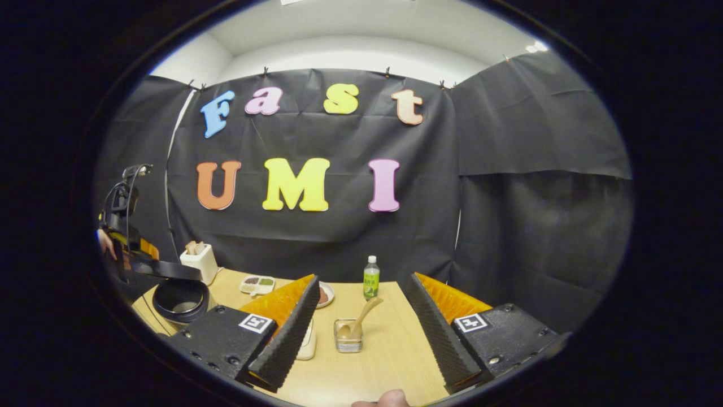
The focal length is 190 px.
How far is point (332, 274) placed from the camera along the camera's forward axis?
0.913 m

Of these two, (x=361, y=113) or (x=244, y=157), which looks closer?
(x=244, y=157)

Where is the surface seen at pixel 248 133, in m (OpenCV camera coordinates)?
(-0.646, -0.471, 0.801)

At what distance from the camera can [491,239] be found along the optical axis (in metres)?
0.735

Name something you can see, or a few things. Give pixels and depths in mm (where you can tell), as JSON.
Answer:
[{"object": "wooden table", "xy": [390, 350]}, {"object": "wooden spoon", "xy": [361, 319], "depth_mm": 393}, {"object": "clear chopstick holder", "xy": [348, 342]}, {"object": "green bottle", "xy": [370, 285], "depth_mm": 636}]

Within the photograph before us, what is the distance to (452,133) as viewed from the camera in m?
0.972

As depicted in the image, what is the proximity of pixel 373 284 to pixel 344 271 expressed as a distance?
32.1cm

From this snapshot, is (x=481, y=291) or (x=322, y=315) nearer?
(x=322, y=315)

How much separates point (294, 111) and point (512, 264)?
144.0cm

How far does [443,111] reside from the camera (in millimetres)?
980

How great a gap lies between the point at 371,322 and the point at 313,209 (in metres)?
0.654

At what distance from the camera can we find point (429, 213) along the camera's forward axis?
3.170 feet

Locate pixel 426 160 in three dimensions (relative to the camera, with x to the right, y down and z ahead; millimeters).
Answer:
(365, -301, 971)

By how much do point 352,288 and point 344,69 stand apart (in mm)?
1453

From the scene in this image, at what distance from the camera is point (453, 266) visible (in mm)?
946

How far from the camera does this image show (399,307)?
588 mm

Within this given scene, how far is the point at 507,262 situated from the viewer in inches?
24.39

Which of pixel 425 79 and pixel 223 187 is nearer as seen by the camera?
pixel 223 187
